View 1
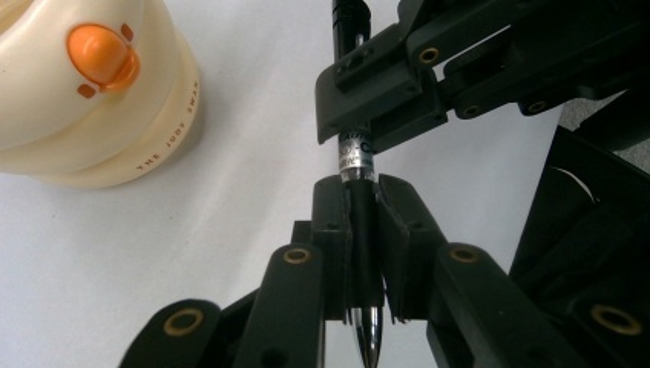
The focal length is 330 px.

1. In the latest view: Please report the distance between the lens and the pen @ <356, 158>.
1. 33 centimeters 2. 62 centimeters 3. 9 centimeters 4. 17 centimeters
3.
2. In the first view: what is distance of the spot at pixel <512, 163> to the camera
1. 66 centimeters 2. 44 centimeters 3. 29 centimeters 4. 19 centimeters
4.
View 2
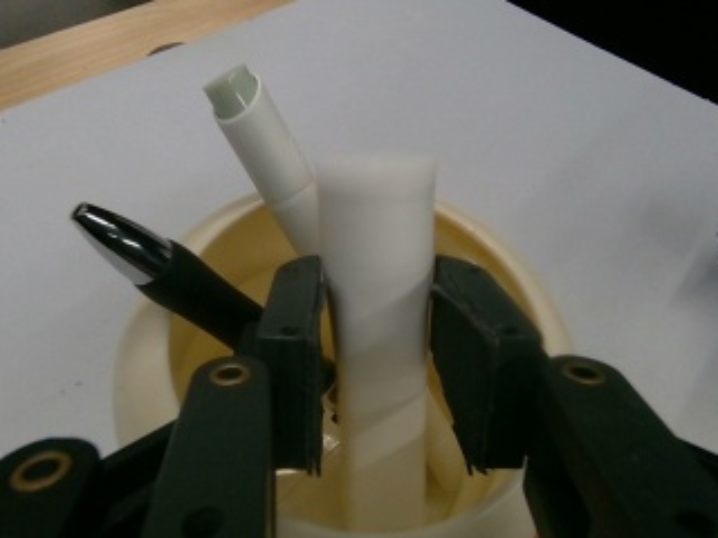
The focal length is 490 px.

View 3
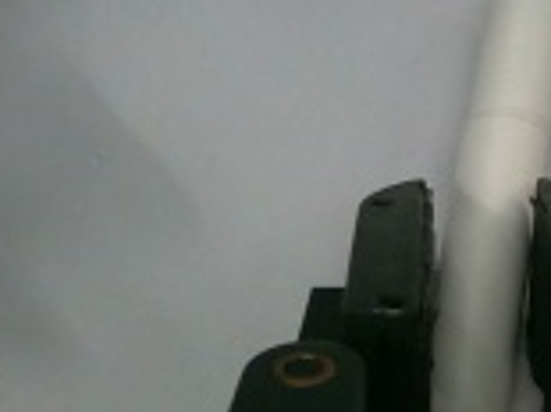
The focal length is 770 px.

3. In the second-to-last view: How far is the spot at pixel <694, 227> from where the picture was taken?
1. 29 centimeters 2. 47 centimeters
1.
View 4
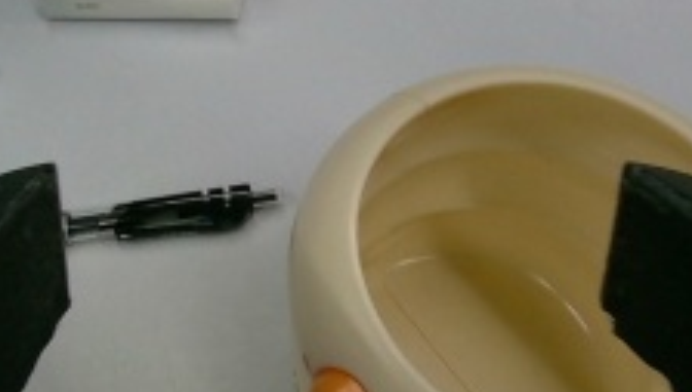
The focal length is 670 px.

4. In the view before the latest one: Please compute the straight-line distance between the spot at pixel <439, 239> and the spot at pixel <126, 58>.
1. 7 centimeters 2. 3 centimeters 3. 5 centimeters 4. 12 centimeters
1.
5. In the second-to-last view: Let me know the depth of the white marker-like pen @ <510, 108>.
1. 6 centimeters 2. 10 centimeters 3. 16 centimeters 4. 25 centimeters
2.
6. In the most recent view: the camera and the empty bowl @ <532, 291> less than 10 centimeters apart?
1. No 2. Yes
1.
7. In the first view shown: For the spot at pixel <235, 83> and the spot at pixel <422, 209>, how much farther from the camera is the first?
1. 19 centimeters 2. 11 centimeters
2.
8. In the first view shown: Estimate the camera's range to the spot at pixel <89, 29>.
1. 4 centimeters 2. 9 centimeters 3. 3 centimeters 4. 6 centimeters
2.
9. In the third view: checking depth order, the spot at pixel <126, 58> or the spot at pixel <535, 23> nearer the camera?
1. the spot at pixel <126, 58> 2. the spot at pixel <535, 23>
2.
